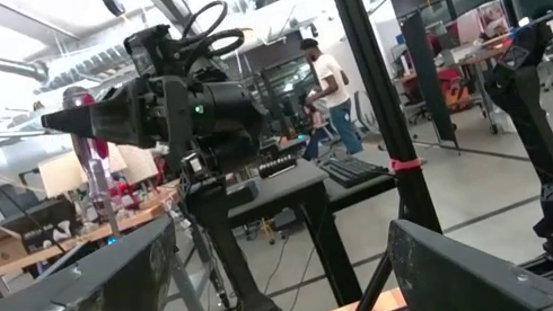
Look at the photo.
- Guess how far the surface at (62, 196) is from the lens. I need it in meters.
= 2.05
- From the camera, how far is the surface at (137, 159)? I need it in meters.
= 2.12
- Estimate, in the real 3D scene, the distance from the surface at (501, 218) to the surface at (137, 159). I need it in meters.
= 2.39
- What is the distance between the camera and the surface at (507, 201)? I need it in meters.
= 2.68
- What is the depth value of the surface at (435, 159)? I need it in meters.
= 4.39
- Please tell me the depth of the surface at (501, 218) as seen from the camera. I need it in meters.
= 2.50
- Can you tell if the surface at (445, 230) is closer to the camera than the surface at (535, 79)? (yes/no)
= no
